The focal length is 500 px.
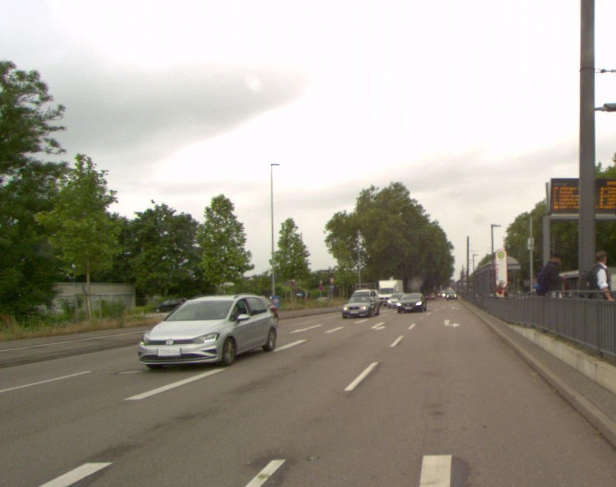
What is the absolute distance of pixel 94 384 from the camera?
36.5 feet

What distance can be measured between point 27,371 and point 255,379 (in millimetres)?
7109

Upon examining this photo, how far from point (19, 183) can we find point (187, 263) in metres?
41.4

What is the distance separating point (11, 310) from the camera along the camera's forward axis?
3636cm

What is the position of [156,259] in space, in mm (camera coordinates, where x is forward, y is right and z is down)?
(78072, -19567, 2689)

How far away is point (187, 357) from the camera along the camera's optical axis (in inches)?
429

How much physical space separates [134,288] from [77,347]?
6358cm

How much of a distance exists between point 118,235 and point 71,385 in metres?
15.3

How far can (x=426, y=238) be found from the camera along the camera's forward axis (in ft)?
256

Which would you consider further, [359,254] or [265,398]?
[359,254]

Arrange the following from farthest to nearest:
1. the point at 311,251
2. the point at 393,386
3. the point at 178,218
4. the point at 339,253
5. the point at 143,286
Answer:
the point at 178,218, the point at 143,286, the point at 339,253, the point at 311,251, the point at 393,386

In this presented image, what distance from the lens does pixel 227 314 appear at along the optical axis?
12887 mm

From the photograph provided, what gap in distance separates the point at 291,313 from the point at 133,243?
4905 cm

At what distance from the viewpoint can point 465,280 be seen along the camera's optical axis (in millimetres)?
69606

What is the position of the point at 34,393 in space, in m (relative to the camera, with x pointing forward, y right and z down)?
(10.61, -4.76, 2.82)

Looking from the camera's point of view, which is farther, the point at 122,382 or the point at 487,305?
the point at 487,305

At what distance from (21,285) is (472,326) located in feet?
96.8

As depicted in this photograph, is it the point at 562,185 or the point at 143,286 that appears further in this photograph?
the point at 143,286

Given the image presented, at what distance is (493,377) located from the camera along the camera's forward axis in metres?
8.18

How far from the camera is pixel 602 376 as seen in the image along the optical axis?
5.58 metres

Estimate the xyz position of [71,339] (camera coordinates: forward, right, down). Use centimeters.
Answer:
(2126, -826, 368)

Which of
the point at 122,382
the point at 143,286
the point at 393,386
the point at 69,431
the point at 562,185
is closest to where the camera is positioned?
the point at 69,431

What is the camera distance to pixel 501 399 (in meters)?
6.52
